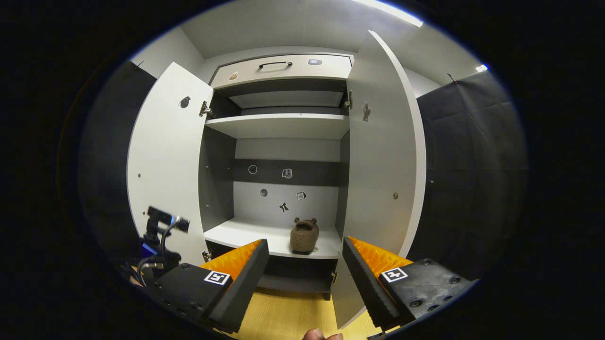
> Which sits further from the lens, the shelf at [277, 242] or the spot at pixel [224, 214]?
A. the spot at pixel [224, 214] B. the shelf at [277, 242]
A
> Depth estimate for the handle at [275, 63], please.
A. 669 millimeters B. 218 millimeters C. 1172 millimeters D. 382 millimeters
D
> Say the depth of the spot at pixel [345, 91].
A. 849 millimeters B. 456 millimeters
B
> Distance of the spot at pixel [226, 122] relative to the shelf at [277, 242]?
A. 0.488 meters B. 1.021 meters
A
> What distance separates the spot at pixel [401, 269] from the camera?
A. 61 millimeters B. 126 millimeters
A
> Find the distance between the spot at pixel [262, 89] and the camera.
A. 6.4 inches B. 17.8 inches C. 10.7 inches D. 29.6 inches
B
